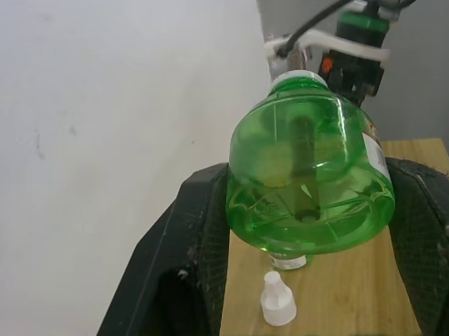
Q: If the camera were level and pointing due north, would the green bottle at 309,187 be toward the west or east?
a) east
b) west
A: a
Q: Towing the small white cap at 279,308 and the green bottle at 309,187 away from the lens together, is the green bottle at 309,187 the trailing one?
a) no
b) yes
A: b
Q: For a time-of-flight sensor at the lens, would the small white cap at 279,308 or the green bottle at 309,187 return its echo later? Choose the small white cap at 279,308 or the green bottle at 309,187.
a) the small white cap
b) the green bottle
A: a
